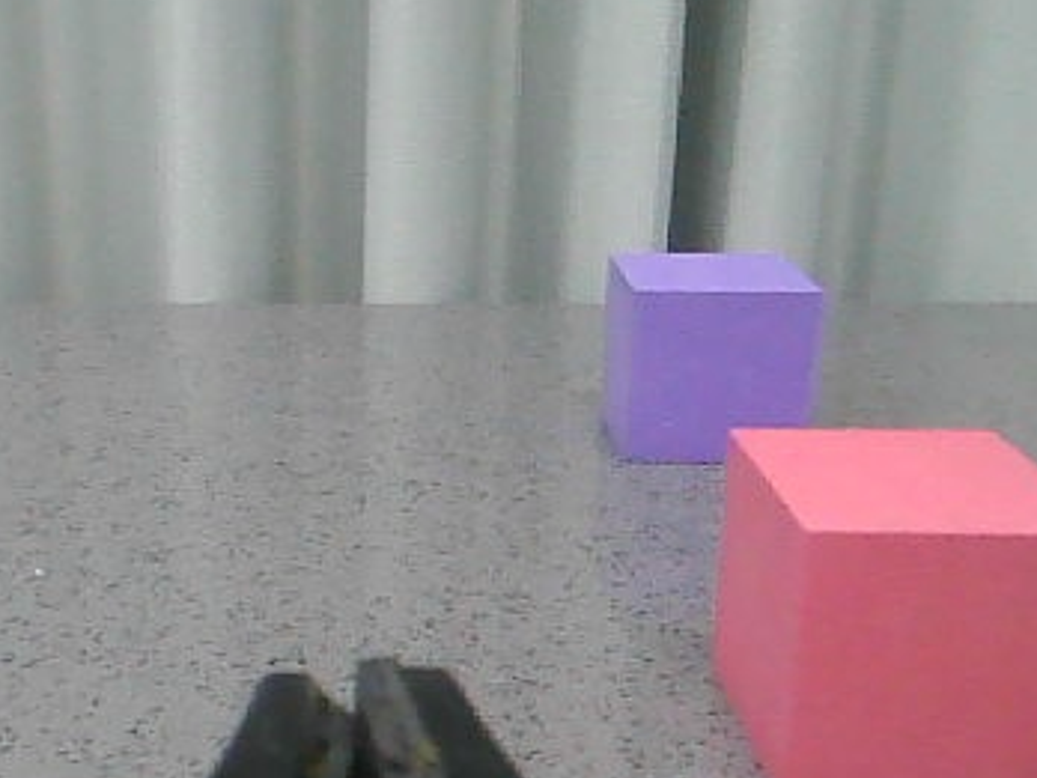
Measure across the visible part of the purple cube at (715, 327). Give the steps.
Real size ≈ 7.2 cm
Endpoints: (715, 254), (715, 460)
Apparent size = 460 − 254 = 206 px
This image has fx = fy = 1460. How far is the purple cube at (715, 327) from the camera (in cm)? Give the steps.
Depth = focal length × real size / apparent size = 1460 × 7.2 / 206 = 51.0 cm
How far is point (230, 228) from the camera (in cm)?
70.7
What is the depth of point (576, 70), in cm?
69.4
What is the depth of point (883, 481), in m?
0.305
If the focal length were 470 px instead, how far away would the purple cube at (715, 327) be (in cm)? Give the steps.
Depth = focal length × real size / apparent size = 470 × 7.2 / 206 = 16.4 cm
